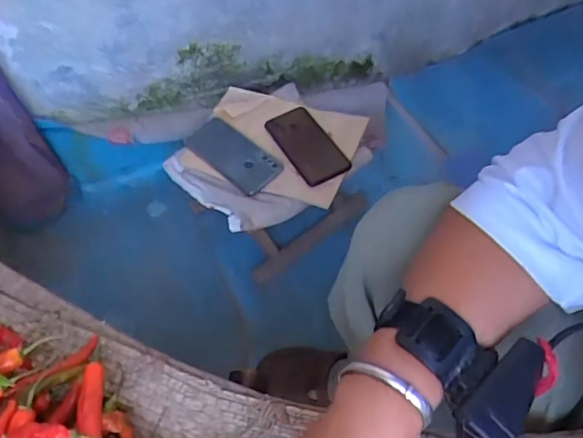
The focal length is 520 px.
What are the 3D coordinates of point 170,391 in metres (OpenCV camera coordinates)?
(-0.101, 0.145, 0.438)

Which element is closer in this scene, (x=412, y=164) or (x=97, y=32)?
(x=97, y=32)

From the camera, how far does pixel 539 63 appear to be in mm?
1214

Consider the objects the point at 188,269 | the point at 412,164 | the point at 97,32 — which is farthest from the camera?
the point at 412,164

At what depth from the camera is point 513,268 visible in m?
0.349

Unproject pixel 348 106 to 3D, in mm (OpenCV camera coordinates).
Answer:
(127, -253, 1171)

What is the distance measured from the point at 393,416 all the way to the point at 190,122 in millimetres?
817

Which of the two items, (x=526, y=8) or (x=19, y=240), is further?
(x=526, y=8)

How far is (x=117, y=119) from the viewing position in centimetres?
93.2

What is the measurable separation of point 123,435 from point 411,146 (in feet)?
3.039

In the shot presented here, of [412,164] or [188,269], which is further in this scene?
[412,164]

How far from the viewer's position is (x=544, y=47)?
1.219 m

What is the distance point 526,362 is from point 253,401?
0.713ft

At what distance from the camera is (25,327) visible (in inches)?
19.00

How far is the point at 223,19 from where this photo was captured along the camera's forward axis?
910 mm

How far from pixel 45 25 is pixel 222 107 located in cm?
29.3

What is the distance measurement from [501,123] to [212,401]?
1.040 meters

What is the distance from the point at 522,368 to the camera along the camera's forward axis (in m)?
0.309

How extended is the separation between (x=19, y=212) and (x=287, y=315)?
1.658ft

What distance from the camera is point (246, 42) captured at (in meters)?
0.961

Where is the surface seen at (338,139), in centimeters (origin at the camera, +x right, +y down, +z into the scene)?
(7.7, -13.1, 85.9)

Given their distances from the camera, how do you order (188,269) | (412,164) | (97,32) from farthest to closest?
(412,164) > (188,269) > (97,32)

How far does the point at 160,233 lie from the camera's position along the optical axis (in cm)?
98.9
